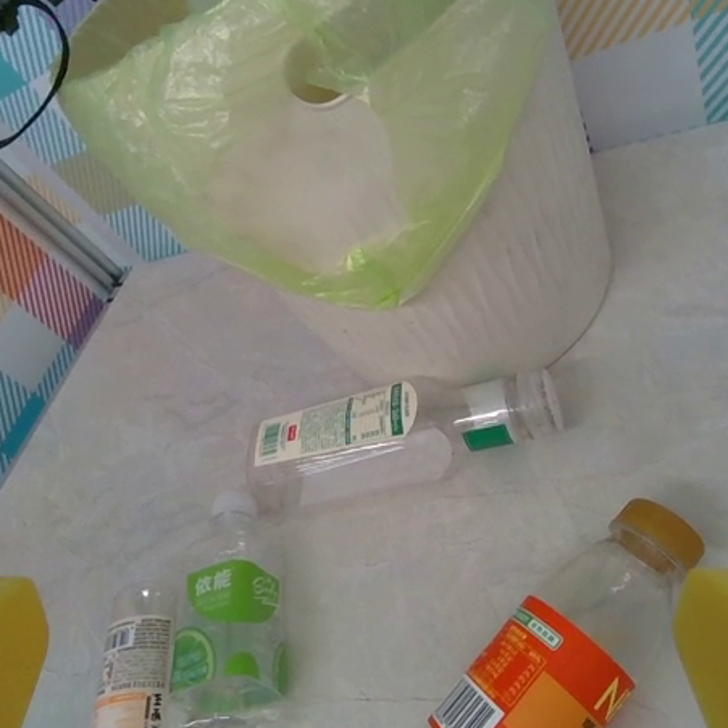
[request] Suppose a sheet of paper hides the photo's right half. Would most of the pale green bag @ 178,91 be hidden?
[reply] no
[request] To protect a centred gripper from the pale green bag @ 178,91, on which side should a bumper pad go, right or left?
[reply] left
